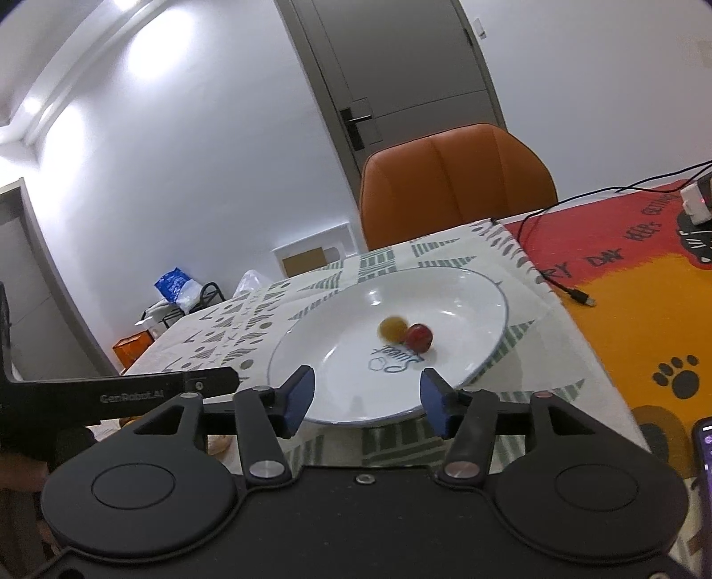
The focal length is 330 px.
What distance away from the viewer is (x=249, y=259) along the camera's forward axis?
6.163 ft

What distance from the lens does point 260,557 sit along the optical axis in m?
0.035

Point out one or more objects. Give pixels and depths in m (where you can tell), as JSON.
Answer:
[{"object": "white plate", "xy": [481, 294], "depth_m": 0.274}, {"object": "cable", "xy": [574, 294]}, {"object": "yellow-green fruit", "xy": [392, 328], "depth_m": 0.291}, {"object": "small red fruit", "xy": [419, 337], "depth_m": 0.270}]

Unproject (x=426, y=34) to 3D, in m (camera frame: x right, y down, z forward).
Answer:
(0.306, -1.306, 1.282)

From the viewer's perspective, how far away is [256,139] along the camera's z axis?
1579mm

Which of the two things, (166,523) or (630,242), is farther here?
(630,242)

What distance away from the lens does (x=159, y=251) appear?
1.894 meters

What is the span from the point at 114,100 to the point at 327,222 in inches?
68.22

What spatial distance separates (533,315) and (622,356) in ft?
0.287

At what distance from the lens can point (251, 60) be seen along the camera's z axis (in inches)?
54.19

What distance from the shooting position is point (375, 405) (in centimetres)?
24.2

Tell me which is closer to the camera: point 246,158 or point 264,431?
point 264,431

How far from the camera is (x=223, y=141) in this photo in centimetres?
158.5

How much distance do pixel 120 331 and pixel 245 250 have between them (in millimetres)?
1495

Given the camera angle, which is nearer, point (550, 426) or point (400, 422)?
point (550, 426)

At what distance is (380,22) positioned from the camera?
126.8 centimetres

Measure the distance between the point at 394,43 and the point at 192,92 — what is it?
1149 mm

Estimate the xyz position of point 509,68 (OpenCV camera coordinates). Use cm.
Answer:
(63.4, -98.9, 111.3)
